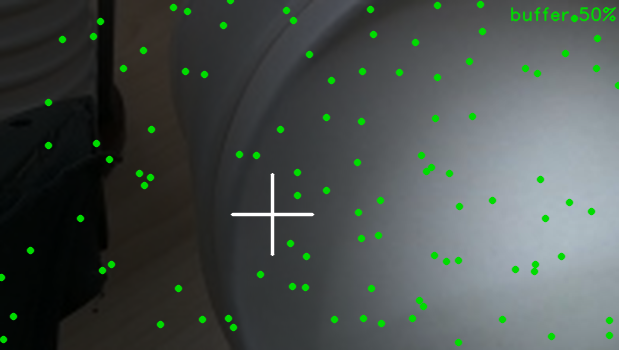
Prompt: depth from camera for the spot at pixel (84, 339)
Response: Approx. 8.8 inches.

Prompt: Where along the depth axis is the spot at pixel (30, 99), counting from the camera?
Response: Approx. 9.2 inches.

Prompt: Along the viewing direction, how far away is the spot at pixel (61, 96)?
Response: Approx. 9.6 inches.

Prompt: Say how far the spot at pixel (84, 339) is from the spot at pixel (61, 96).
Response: Approx. 3.3 inches.

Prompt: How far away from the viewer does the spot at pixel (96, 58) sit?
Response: Approx. 10.3 inches.

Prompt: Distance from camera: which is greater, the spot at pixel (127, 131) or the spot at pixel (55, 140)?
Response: The spot at pixel (127, 131).

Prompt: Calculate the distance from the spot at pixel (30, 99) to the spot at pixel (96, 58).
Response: Approx. 1.4 inches.

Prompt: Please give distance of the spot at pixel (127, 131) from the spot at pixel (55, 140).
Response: Approx. 8.5 inches.

